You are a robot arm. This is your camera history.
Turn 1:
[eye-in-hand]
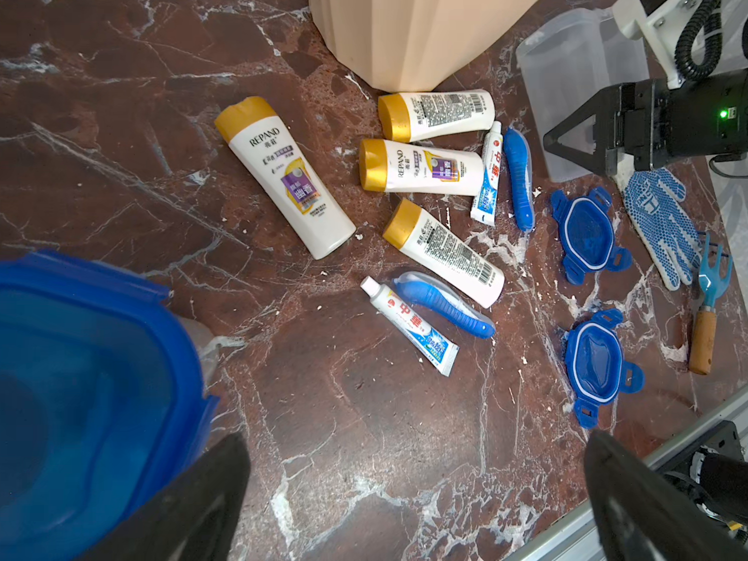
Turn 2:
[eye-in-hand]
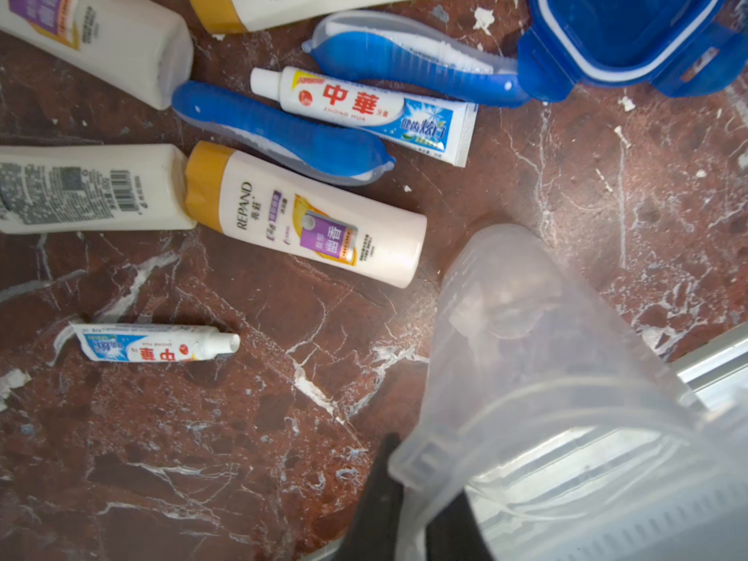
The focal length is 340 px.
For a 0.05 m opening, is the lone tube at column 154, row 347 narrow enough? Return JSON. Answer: {"estimate": true}
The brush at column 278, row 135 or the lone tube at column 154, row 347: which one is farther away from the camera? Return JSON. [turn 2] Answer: {"estimate": "lone tube"}
